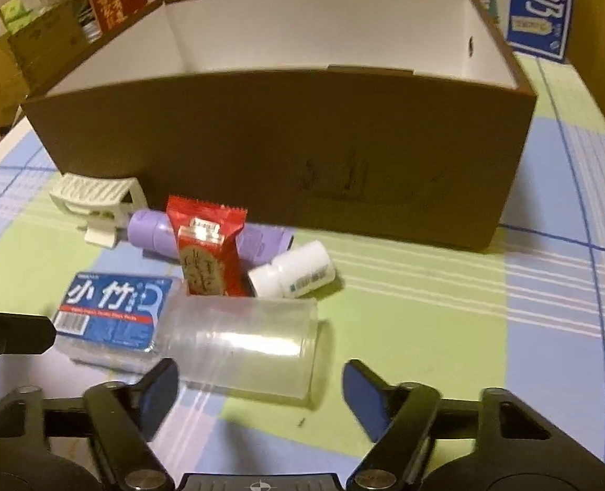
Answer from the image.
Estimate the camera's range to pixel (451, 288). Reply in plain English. Depth: 22.9 centimetres.
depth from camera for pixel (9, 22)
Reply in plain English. The camera is 98.5 centimetres from pixel (9, 22).
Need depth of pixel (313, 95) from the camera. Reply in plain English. The camera is 18.6 centimetres from pixel (313, 95).
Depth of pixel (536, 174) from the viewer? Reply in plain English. It's about 28.6 centimetres away.
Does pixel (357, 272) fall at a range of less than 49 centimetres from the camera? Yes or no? yes
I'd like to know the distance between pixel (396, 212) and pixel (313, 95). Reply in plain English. Somewhere around 9.0 centimetres.
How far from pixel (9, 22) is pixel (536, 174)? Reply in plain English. About 166.1 centimetres apart.
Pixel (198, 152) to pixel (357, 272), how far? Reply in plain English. They're about 12.4 centimetres apart.
